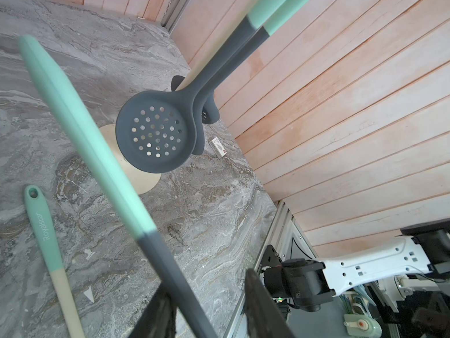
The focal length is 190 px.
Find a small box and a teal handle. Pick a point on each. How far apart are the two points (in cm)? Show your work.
Small box: pixel (218, 147), depth: about 56.7 cm
Teal handle: pixel (37, 210), depth: about 24.9 cm
Difference across the image: about 26.5 cm
Depth difference = 56.7 - 24.9 = 31.8 cm
Distance = sqrt(difference across the image^2 + depth difference^2) = sqrt(26.5^2 + 31.8^2) = 41.4 cm
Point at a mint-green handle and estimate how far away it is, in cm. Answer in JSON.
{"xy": [55, 87], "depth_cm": 5.7}
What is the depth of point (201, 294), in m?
0.36
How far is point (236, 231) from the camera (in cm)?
49.5
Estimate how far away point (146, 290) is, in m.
0.30
